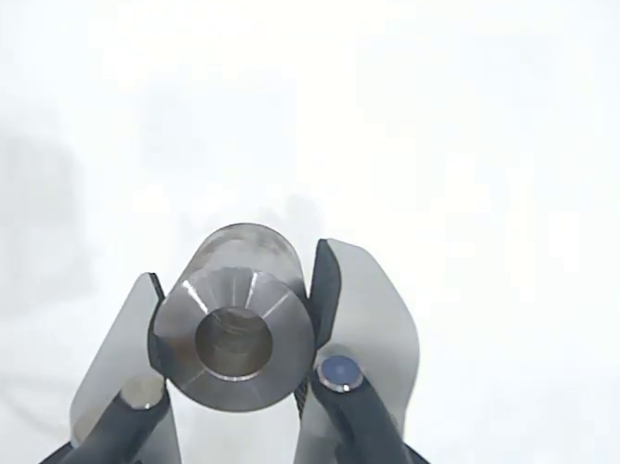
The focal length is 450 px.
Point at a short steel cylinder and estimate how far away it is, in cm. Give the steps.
Position in the image: (238, 328)
Edge pixels: (152, 334), (305, 306)
Size in the image = √((305 − 152)² + (334 − 306)²) = 156 px
Actual size ≈ 3.4 cm
Depth = focal length × actual size ÷ size in the image = 450 × 3.4 ÷ 156 = 9.8 cm
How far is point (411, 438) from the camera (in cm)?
20.5
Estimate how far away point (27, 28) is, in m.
0.19
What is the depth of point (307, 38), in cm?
18.1
